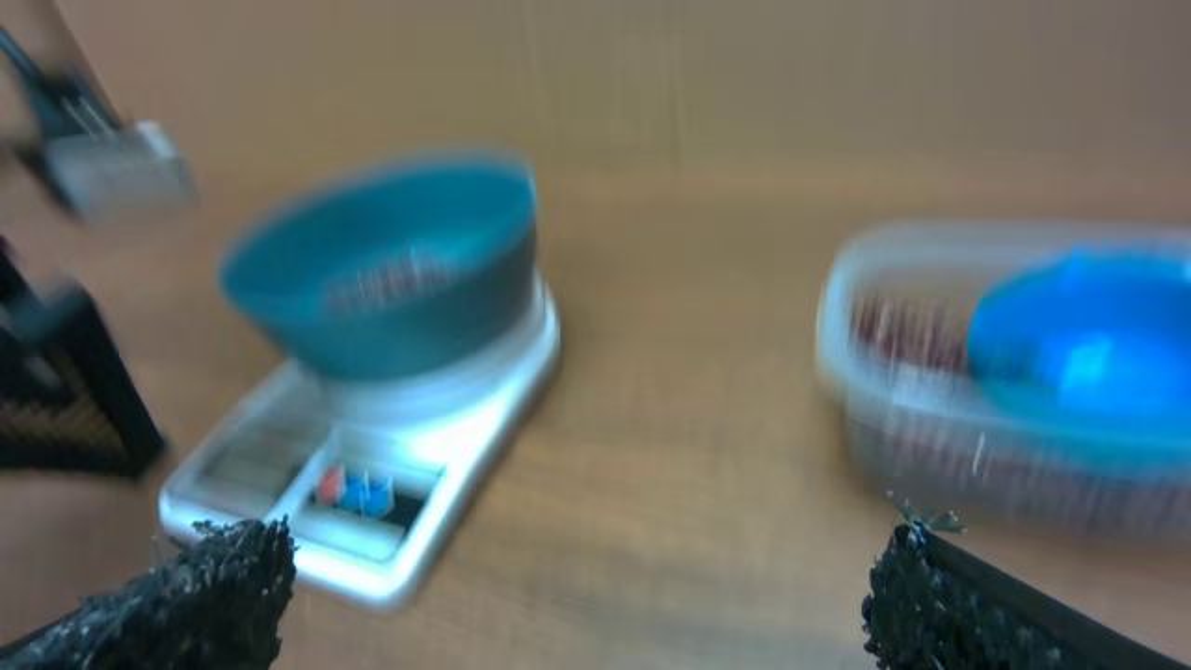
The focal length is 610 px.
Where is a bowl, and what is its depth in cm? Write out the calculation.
Position in the image: (369, 326)
Opposite edges: (254, 322), (533, 223)
Apparent span = √((533 − 254)² + (322 − 223)²) = 296 px
Real span ≈ 13.3 cm
Depth = focal length × real span ÷ apparent span = 610 × 13.3 ÷ 296 = 27.4 cm
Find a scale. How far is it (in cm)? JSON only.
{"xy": [361, 458], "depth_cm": 29.7}
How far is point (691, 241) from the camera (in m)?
0.481
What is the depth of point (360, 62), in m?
0.667
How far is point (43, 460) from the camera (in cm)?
19.5
